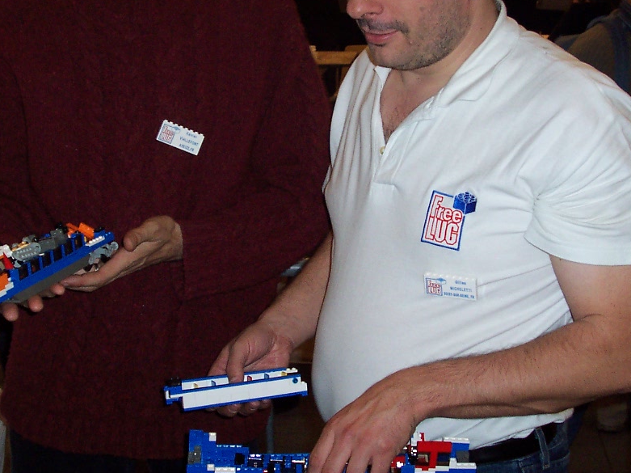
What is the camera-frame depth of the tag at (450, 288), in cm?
153.0
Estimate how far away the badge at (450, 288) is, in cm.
153.0
